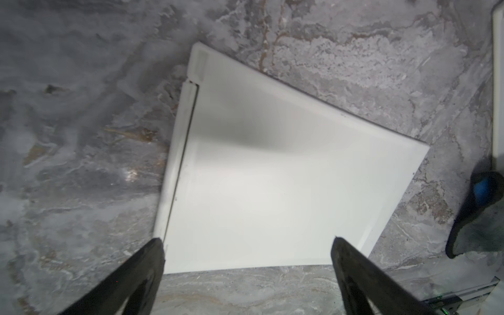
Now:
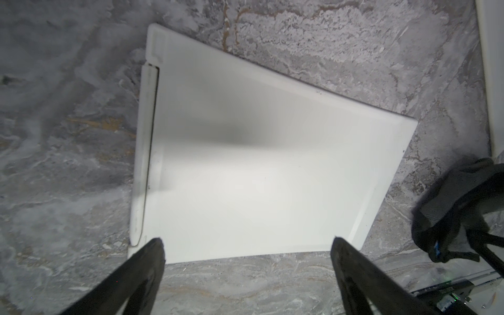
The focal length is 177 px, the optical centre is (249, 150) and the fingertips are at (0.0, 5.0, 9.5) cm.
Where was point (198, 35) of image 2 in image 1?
[238, 55]
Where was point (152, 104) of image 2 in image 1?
[189, 119]
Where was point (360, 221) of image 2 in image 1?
[366, 237]
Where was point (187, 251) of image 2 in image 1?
[202, 259]
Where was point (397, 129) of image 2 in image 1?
[410, 152]
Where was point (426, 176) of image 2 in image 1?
[430, 197]
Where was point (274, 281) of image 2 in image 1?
[281, 291]
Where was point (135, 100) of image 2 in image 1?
[171, 114]
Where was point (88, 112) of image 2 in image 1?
[124, 123]
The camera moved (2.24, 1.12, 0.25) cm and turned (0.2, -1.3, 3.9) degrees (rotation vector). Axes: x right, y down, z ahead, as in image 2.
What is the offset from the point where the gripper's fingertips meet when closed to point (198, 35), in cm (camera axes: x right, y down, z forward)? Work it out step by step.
In image 1: (238, 55)
Lens distortion: small
Without the rotation = (238, 55) rotated by (-0.2, 1.3, -3.9) degrees = (236, 57)
Disparity in x = 236 - 198 = 38 px
Pixels from centre = 236 - 249 = -13 px
Depth = (focal length × move right - pixels from centre × move ahead) / disparity = (177 × 2.24 - (-13) × 0.25) / 38 = (396.48 - (-3.25)) / 38 = 399.73 / 38 = 10.5 cm
Right of the camera ≈ -3.0 cm
Down from the camera ≈ -6.4 cm
From the fingertips = (right, down, depth) - fingertips = (-3.0, -6.4, 10.5) - (0.0, 5.0, 9.5) = (-3.0, -11.4, 1.0) cm
If I closed now, would that point be between the fingertips? no
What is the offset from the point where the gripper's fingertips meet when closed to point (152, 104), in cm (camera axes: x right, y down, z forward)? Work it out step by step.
In image 1: (189, 119)
Lens distortion: small
Without the rotation = (189, 119) rotated by (-0.2, 1.3, -3.9) degrees = (192, 124)
Disparity in x = 192 - 152 = 40 px
Pixels from centre = 192 - 249 = -57 px
Depth = (focal length × move right - pixels from centre × move ahead) / disparity = (177 × 2.24 - (-57) × 0.25) / 40 = (396.48 - (-14.25)) / 40 = 410.73 / 40 = 10.3 cm
Right of the camera ≈ -5.7 cm
Down from the camera ≈ -2.5 cm
From the fingertips = (right, down, depth) - fingertips = (-5.7, -2.5, 10.3) - (0.0, 5.0, 9.5) = (-5.7, -7.5, 0.8) cm
If I closed now, would that point be between the fingertips? no
